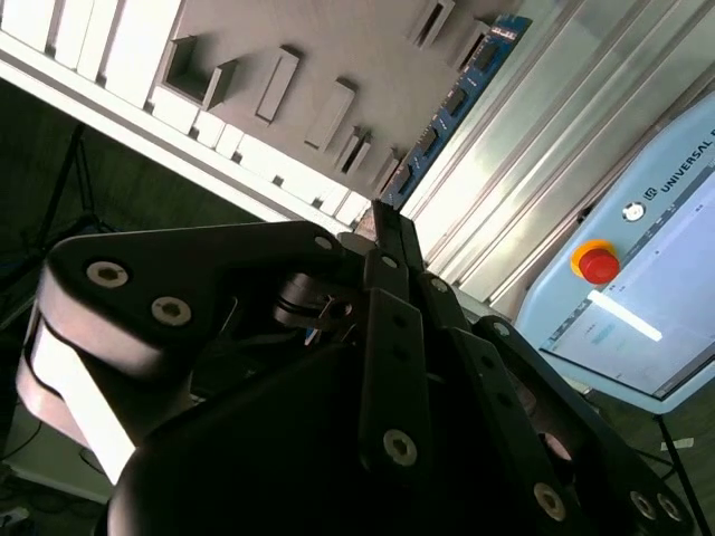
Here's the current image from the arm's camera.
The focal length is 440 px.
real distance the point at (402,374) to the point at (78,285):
5.5 cm
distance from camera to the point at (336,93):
33.4 cm
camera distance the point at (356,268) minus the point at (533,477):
5.0 cm
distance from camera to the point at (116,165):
119.0 cm
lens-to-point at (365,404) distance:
7.0 cm
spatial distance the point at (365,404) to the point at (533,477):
2.9 cm
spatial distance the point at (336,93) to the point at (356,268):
25.1 cm
